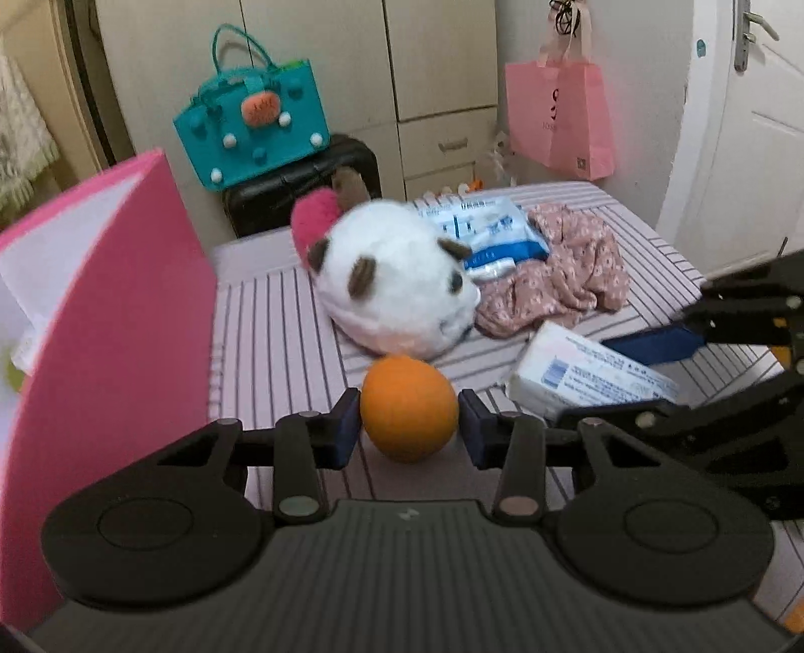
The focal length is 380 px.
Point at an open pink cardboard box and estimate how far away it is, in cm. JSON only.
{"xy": [116, 322], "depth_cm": 10.9}
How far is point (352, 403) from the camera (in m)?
0.137
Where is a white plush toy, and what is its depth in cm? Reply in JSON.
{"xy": [397, 282], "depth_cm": 14.9}
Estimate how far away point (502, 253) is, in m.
0.216
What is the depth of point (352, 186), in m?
0.225
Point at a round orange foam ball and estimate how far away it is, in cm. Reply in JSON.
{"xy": [408, 406], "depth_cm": 13.7}
